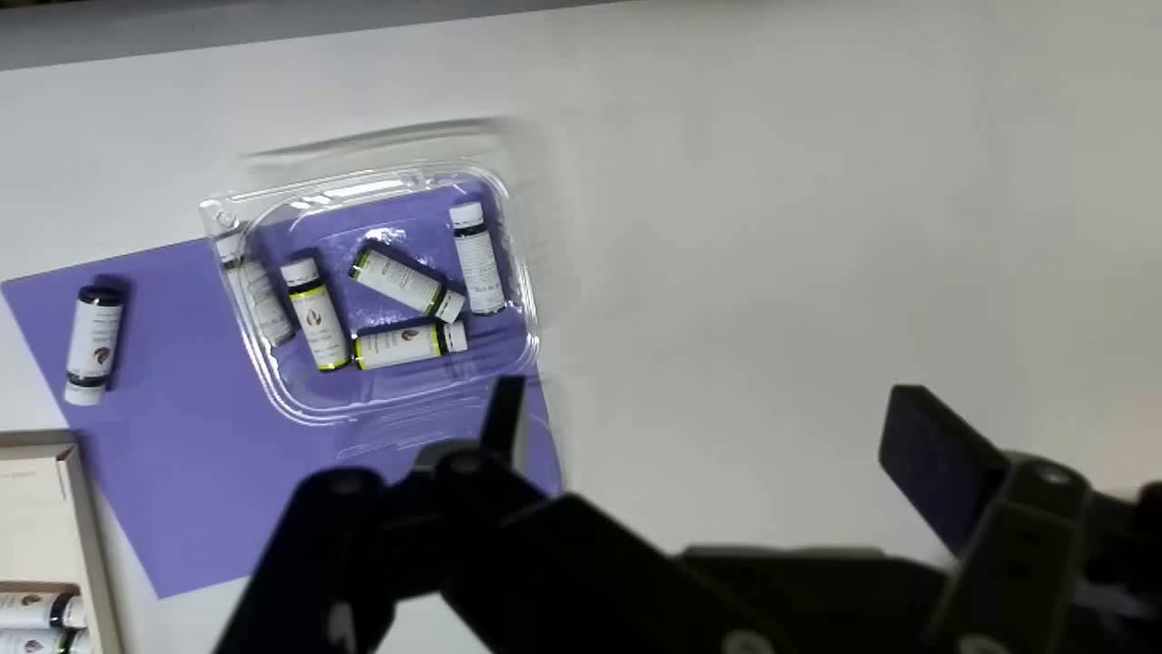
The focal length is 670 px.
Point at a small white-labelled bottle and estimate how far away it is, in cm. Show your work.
Pixel: (312, 305)
Opposite edges: (296, 260), (338, 368)
Apparent size = sqrt((338 - 296)**2 + (368 - 260)**2) = 116 px
Physical size ~ 7.9 cm
Depth = focal length * physical size / apparent size = 670 * 7.9 / 116 = 45.6 cm
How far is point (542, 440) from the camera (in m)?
0.539
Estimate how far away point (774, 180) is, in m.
0.516
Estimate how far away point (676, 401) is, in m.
0.556
